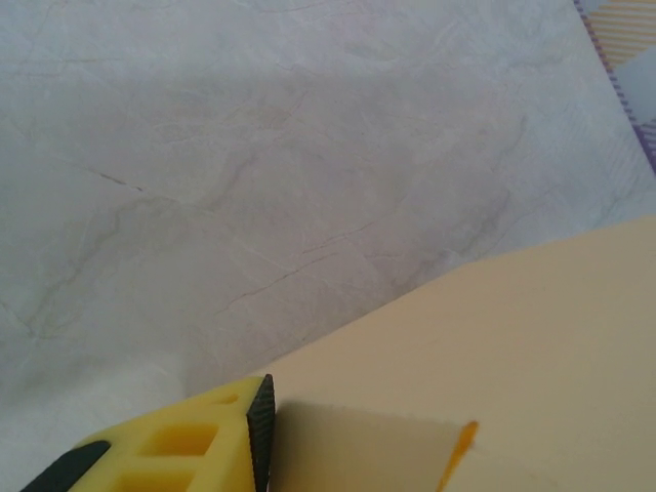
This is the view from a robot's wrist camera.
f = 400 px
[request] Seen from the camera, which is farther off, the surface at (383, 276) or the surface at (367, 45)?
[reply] the surface at (367, 45)
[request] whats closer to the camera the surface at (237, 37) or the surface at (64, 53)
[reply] the surface at (64, 53)
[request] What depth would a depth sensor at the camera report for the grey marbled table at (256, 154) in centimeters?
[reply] 21.2 cm
